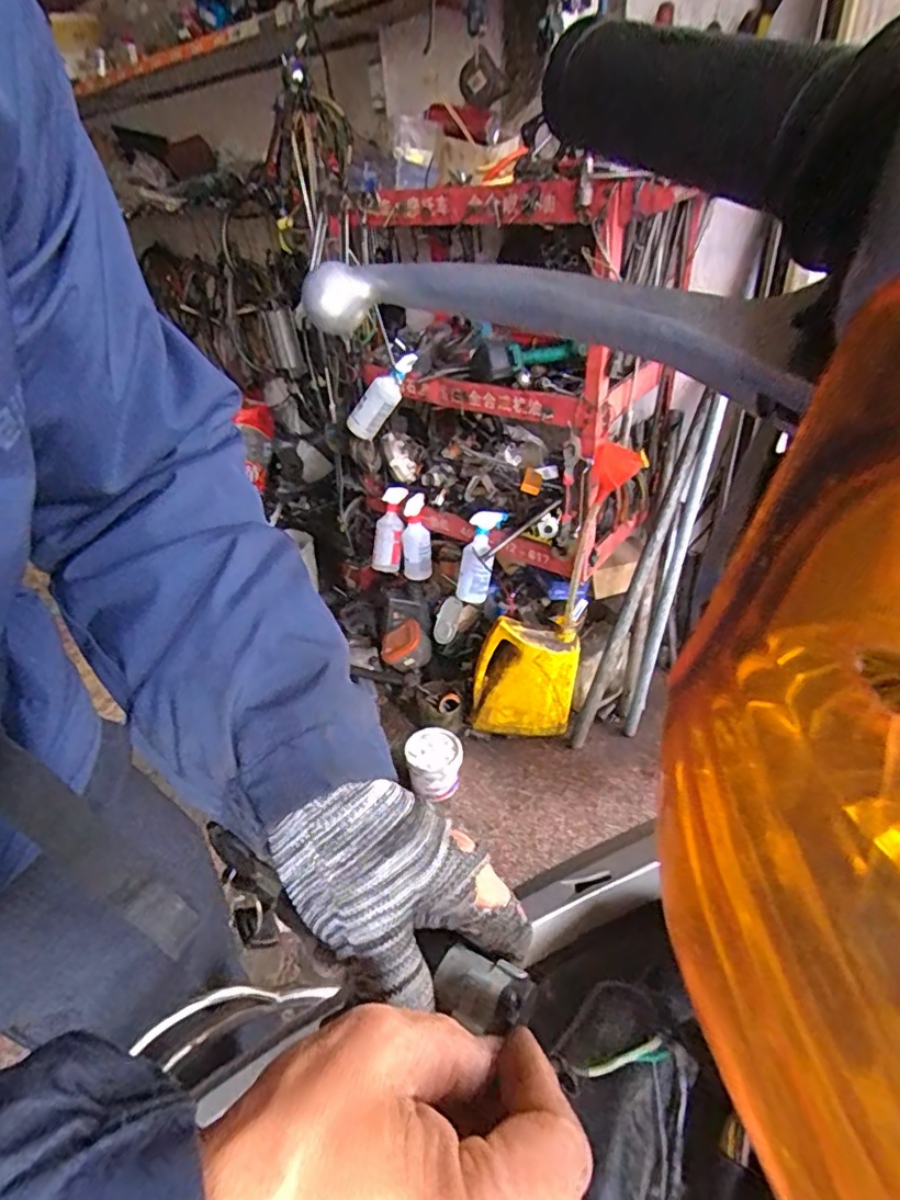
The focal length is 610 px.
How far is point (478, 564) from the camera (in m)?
1.383
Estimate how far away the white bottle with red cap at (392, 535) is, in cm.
155.7
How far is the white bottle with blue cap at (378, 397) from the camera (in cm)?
135.6
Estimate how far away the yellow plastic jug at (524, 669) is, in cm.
136.5
